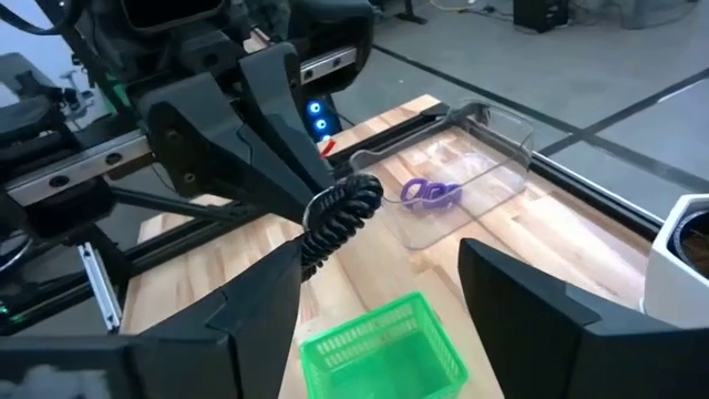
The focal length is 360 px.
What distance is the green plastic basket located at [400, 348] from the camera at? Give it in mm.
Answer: 426 mm.
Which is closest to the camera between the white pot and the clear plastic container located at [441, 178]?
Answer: The white pot.
